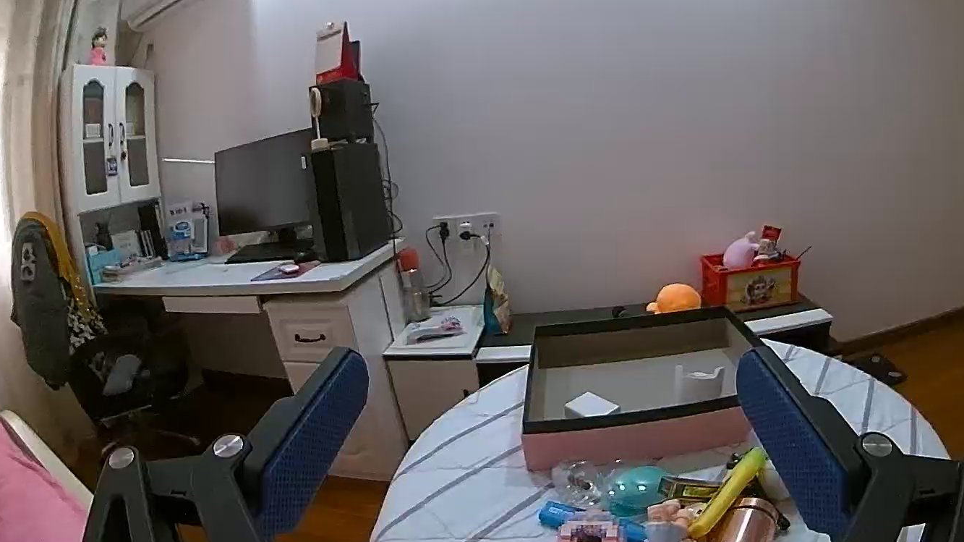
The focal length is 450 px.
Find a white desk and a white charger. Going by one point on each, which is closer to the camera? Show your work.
White desk: at (270, 289), depth ≈ 110.7 cm
White charger: at (592, 405), depth ≈ 44.7 cm
Depths: 44.7 < 110.7
Closer to the camera: white charger
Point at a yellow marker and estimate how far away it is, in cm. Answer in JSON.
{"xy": [730, 490], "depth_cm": 26.7}
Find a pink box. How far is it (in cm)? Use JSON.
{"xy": [636, 445], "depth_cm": 37.6}
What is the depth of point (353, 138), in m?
1.343
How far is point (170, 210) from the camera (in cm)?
164.4
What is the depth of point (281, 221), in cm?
146.2
